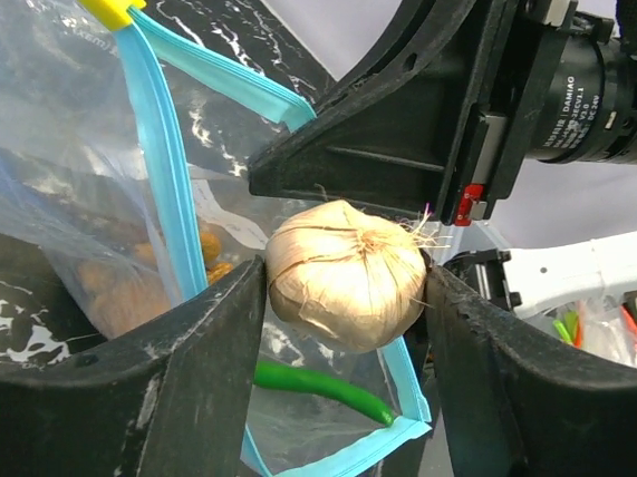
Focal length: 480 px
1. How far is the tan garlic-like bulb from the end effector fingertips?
About 1.8 cm.
